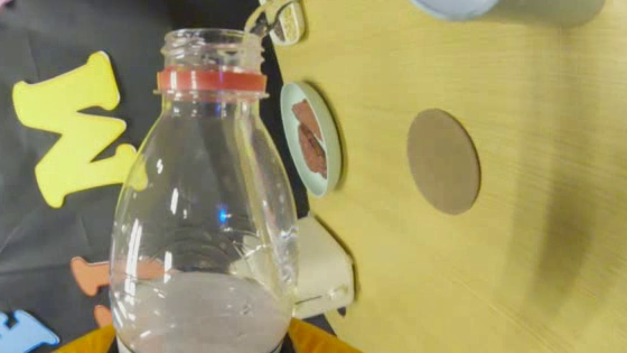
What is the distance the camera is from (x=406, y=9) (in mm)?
284

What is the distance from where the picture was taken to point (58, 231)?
70.6cm

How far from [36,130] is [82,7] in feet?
1.183

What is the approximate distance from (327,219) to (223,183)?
596 mm

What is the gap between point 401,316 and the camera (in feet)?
1.538

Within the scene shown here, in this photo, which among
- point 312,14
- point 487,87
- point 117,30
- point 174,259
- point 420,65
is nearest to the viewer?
point 174,259

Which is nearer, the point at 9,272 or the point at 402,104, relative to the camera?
the point at 402,104

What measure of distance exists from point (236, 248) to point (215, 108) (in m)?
0.045

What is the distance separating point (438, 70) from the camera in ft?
0.933

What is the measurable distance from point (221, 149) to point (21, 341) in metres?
1.173

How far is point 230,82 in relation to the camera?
0.094 meters

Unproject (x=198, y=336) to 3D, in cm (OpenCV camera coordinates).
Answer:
(-3.0, 5.4, 9.1)

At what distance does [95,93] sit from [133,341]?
77.8 cm

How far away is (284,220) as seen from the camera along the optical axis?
0.106 m

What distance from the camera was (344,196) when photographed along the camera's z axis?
1.878 ft

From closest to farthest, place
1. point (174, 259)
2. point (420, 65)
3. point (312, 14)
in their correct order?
point (174, 259)
point (420, 65)
point (312, 14)

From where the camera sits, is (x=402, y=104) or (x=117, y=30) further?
(x=117, y=30)

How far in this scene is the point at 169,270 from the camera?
9.0 centimetres

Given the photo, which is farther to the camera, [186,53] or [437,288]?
[437,288]

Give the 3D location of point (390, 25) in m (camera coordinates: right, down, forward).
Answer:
(0.086, -0.162, 0.318)

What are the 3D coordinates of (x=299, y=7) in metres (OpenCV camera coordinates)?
(-0.003, -0.273, 0.465)

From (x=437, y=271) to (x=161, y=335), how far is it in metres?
0.343

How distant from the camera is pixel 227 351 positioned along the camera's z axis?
0.310ft
